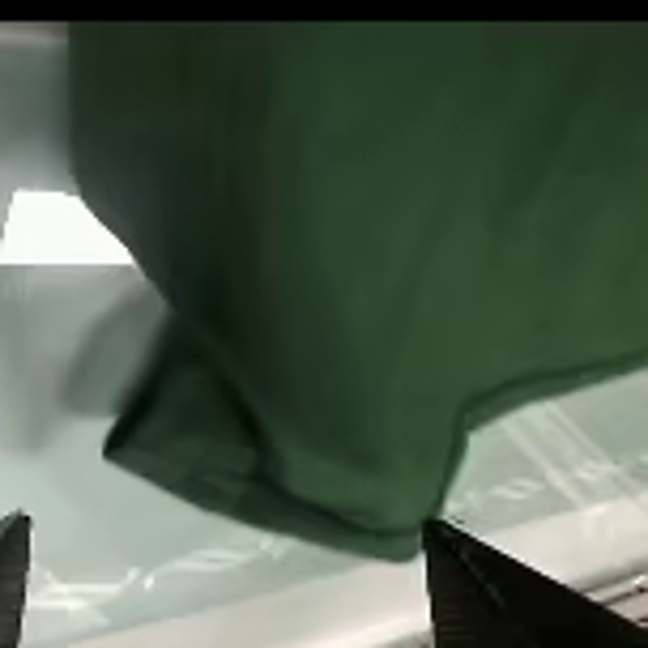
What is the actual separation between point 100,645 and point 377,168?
13.0 cm

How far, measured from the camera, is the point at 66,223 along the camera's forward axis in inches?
5.96

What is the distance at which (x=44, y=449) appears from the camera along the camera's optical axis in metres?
0.18

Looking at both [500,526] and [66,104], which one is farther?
[500,526]

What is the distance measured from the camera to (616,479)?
0.34 metres

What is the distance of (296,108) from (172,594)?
12.6 centimetres

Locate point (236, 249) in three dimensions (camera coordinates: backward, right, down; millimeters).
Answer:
(-173, -15, -13)

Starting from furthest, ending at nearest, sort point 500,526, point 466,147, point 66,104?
point 500,526 → point 466,147 → point 66,104

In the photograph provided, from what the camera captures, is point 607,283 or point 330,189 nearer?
point 330,189

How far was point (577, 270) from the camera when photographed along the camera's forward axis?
241 millimetres

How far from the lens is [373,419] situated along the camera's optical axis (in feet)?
0.76

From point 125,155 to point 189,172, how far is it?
1.2 cm

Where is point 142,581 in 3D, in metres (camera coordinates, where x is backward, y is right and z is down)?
(-0.225, -0.040, 0.058)

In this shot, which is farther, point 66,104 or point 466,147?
point 466,147

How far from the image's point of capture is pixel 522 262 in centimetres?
22.7

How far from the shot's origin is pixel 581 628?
0.08 m

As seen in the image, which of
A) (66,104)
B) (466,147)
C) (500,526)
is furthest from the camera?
(500,526)

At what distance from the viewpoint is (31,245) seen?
0.15 metres

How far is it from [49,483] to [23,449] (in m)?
0.01

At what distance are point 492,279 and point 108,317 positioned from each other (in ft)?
0.30

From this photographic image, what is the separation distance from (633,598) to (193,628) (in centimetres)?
22.6

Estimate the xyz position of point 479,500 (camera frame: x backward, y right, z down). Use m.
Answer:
(-0.292, 0.044, 0.050)

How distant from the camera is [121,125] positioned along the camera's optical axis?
0.477ft
